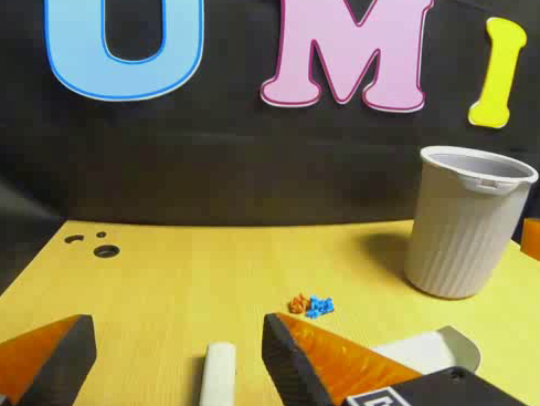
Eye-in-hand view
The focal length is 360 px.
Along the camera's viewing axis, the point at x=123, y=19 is 52.0 cm out.
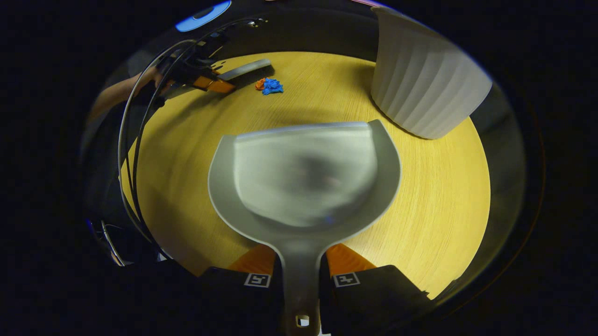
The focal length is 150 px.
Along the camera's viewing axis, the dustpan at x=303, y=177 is 16.5 cm out.
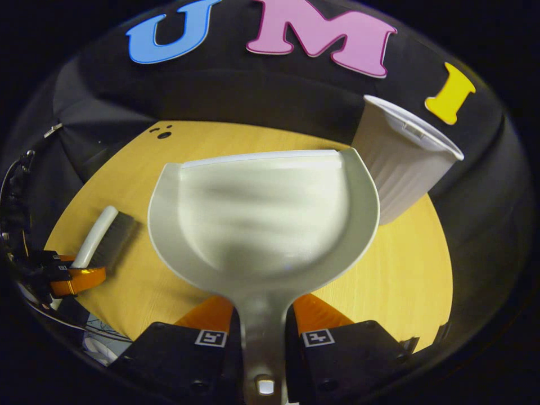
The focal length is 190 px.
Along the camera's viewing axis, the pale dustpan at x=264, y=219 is 16.3 cm out.
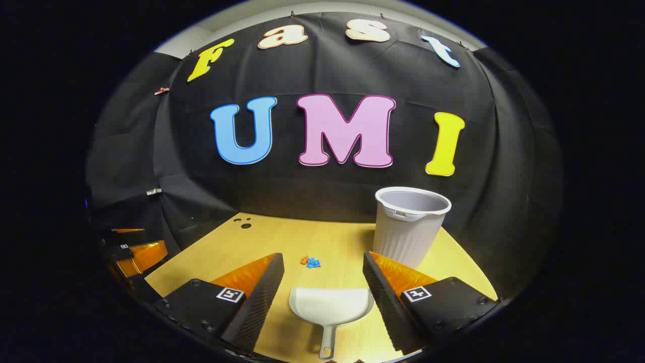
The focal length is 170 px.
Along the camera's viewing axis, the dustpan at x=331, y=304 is 28.6 cm out.
